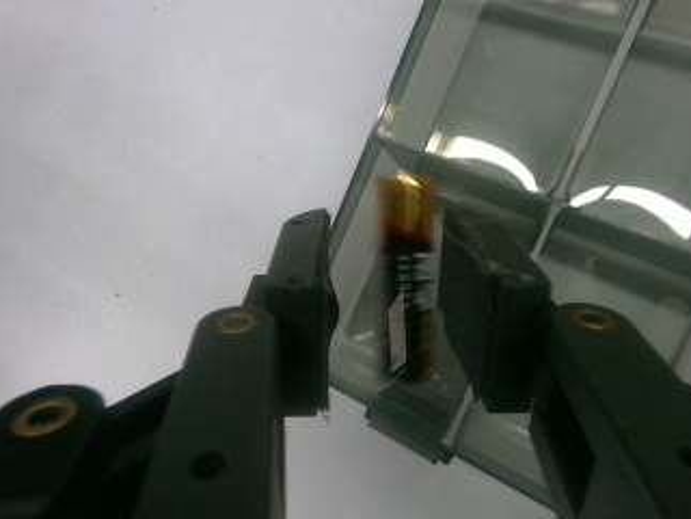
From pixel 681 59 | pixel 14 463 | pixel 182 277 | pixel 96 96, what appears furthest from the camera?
pixel 96 96

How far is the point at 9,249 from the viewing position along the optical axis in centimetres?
22.5

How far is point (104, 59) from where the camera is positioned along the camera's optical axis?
0.213 metres

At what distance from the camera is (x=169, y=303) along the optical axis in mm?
191

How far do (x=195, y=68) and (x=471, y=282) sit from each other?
0.161 m

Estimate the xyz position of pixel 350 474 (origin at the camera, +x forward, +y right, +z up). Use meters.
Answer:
(0.162, 0.002, -0.075)

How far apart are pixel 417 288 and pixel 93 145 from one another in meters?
0.173

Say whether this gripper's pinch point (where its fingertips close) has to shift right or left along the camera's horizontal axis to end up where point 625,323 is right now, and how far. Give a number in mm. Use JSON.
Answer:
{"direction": "right", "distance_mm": 33}

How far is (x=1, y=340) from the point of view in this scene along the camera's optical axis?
0.732 ft

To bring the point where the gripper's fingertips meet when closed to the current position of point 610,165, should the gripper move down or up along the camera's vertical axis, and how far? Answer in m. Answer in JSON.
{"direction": "up", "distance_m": 0.035}

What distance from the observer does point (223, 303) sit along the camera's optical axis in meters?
0.182

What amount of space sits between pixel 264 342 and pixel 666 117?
137mm

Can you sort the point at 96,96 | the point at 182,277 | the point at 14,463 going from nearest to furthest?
the point at 14,463 → the point at 182,277 → the point at 96,96

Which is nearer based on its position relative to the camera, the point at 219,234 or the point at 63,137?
the point at 219,234

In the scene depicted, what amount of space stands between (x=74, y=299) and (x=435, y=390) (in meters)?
0.162

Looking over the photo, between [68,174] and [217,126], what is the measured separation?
0.082 metres

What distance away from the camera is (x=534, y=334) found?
7.8cm

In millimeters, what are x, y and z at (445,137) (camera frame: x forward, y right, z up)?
(156, 34, 41)

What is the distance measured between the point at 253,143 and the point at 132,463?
139mm

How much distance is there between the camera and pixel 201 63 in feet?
0.633

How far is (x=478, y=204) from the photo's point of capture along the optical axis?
0.488 ft

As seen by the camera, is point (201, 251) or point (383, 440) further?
point (201, 251)

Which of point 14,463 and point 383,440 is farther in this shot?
point 383,440

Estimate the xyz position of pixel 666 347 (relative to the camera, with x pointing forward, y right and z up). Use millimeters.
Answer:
(133, 92, -25)

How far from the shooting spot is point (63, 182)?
0.216 metres

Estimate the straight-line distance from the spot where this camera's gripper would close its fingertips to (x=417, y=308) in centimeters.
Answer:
0.9

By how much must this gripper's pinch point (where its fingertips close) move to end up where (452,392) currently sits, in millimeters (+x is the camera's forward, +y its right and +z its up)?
(38, 24, -36)
